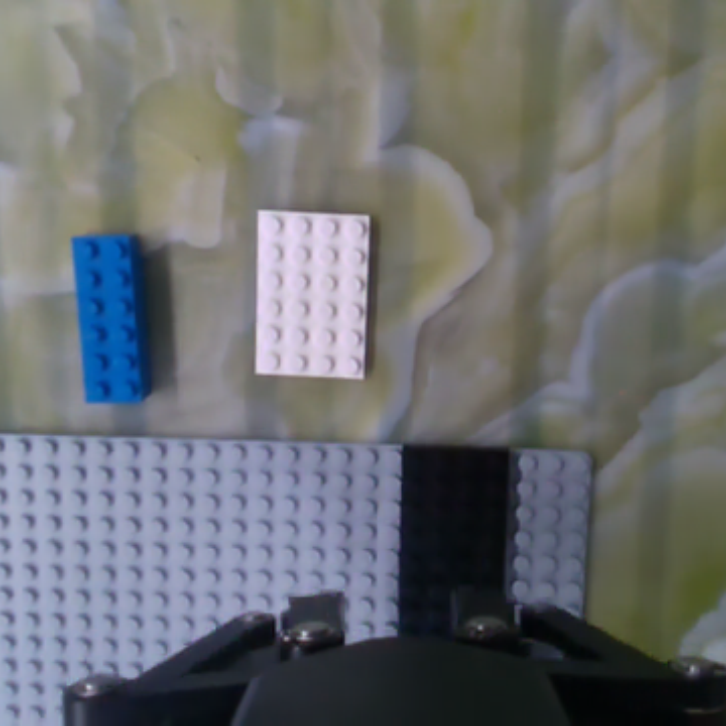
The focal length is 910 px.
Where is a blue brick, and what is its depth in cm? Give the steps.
Position in the image: (111, 323)
Opposite edges: (106, 236), (119, 401)
Apparent size = sqrt((119 - 106)^2 + (401 - 236)^2) = 166 px
Actual size ≈ 4.7 cm
Depth = focal length * actual size / apparent size = 910 * 4.7 / 166 = 25.8 cm
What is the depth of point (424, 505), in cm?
27.5
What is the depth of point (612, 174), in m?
0.260
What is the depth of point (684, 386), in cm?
27.2
